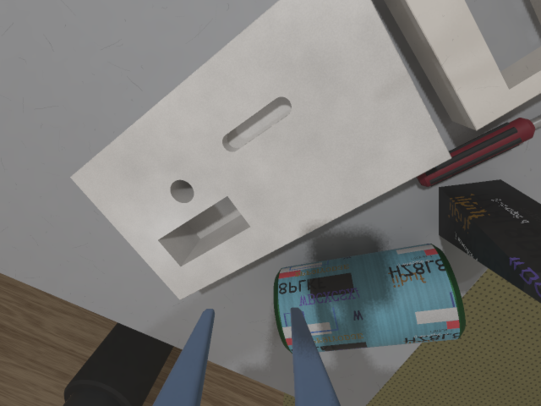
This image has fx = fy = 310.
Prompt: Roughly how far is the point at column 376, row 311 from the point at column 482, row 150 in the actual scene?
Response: 12.4 cm

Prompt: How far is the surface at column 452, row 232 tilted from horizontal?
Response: 90°

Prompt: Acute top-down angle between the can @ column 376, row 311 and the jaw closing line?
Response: 15°

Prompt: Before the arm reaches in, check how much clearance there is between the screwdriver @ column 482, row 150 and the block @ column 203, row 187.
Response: 1.1 cm

